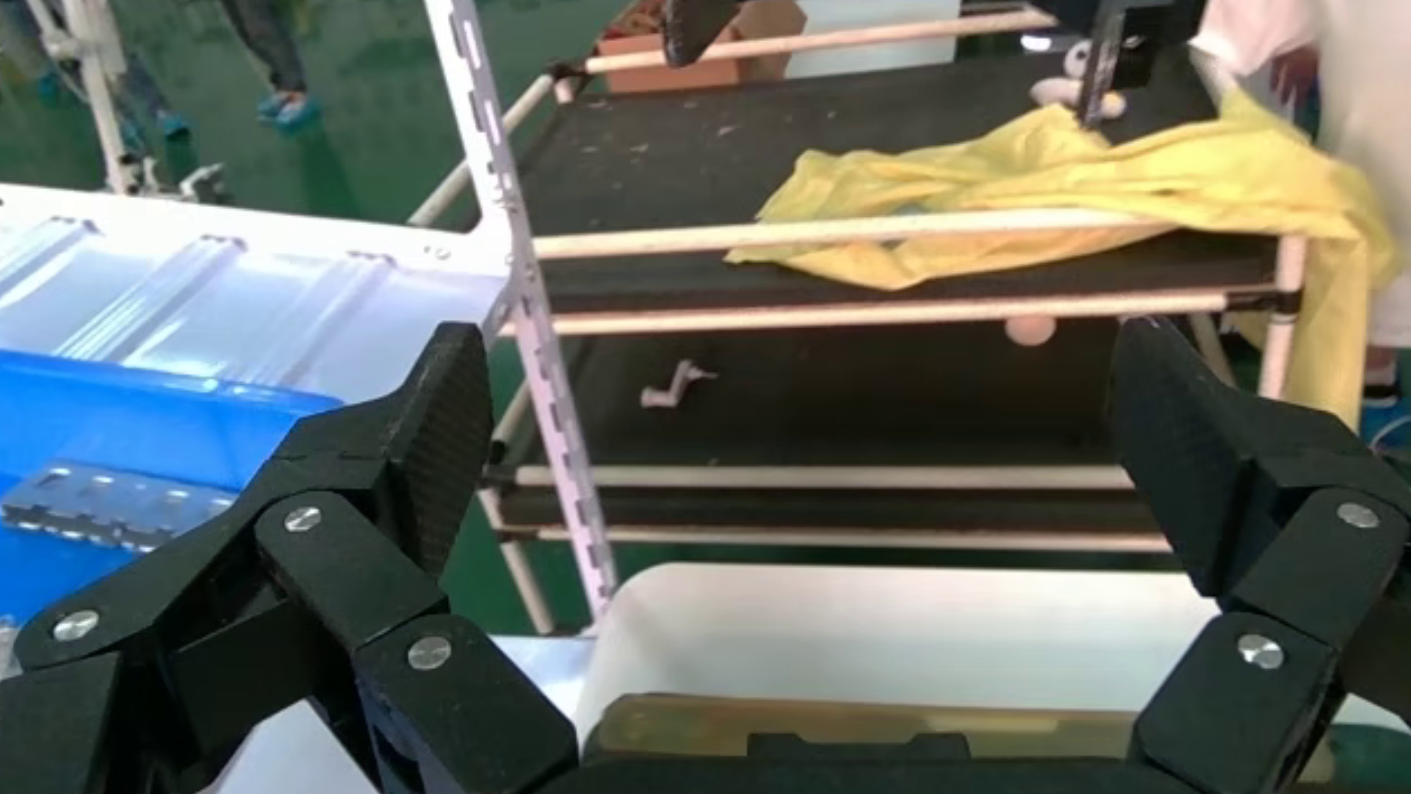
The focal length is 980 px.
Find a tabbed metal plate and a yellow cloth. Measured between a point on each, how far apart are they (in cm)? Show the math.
Tabbed metal plate: pixel (93, 503), depth: about 46.4 cm
Yellow cloth: pixel (1230, 176), depth: about 105.3 cm
Gap across the image: about 87.3 cm
Depth gap = 105.3 - 46.4 = 58.9 cm
Distance = sqrt(gap across the image^2 + depth gap^2) = sqrt(87.3^2 + 58.9^2) = 105.3 cm
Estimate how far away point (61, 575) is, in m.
0.446
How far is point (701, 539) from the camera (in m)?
1.426
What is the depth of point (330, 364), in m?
0.594
